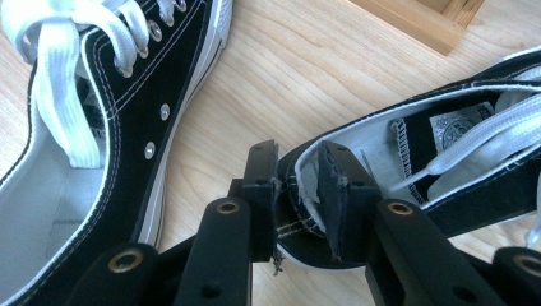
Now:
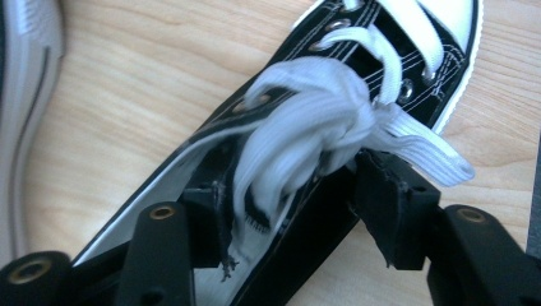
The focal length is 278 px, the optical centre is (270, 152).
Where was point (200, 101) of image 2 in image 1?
[326, 115]
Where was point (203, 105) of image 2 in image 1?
[328, 118]
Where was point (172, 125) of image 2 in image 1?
[299, 128]
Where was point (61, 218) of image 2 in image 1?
[195, 177]
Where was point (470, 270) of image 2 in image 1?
on the gripper
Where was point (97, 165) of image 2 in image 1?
[232, 142]
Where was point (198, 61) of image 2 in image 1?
[330, 81]
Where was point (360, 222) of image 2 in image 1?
hidden
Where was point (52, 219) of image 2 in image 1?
[188, 176]
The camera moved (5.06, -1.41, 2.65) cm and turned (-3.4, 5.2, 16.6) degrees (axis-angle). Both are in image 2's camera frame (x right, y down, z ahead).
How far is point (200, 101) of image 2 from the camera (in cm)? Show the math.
Same point in image 1: (326, 115)
Lens distortion: small
With the camera's turn undone = (326, 115) rotated by (3.4, -5.2, -16.6) degrees = (286, 88)
Parallax in x = 286 − 200 = 86 px
Pixels from centre = 286 − 270 = 16 px
Depth = (focal length × move right − pixels from centre × move ahead) ÷ parallax = (278 × 5.06 − 16 × 2.65) ÷ 86 = (1406.68 − 42.4) ÷ 86 = 1364.28 ÷ 86 = 15.9 cm
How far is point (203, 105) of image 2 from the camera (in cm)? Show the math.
Same point in image 1: (328, 118)
Lens distortion: small
With the camera's turn undone = (328, 118) rotated by (3.4, -5.2, -16.6) degrees = (289, 90)
Parallax in x = 289 − 203 = 86 px
Pixels from centre = 289 − 270 = 19 px
Depth = (focal length × move right − pixels from centre × move ahead) ÷ parallax = (278 × 5.06 − 19 × 2.65) ÷ 86 = (1406.68 − 50.35) ÷ 86 = 1356.33 ÷ 86 = 15.8 cm
